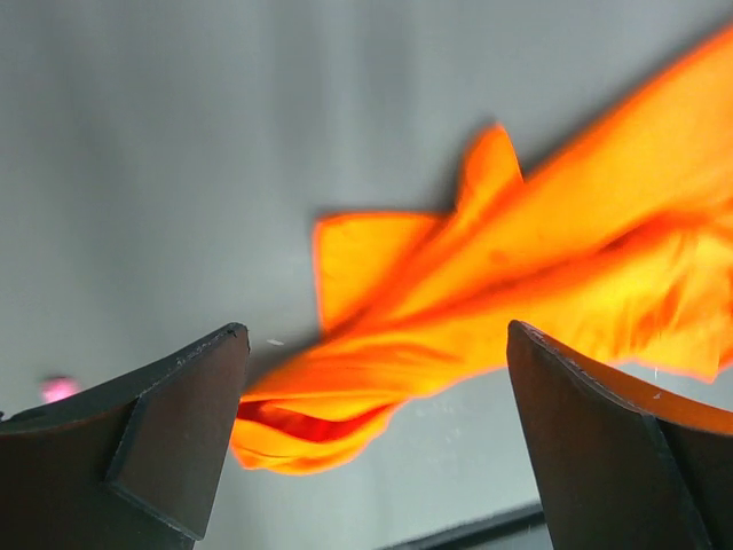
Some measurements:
What's the z-distance of the surface at [436, 253] from the camera? In centimeters, please. Leave out the unit.
23.8
What's the z-distance of the surface at [109, 444] from the camera? In centimeters, please. Leave out the unit.
7.4
What's the z-distance of the surface at [515, 104] from the camera? In centimeters, please. Leave out the unit.
23.1
What's the z-distance of the surface at [197, 36] from the camera? In centimeters, please. Leave out the unit.
18.4
What's the z-distance of the surface at [406, 140] from the camera? In centimeters, please. Leave out the unit.
22.5
What's the z-distance of the surface at [157, 380] from the camera? In centimeters, please. Leave out the unit.
9.4
I want to know how far the surface at [412, 233] is from the camera. In centimeters, please. Leave out the unit.
24.3
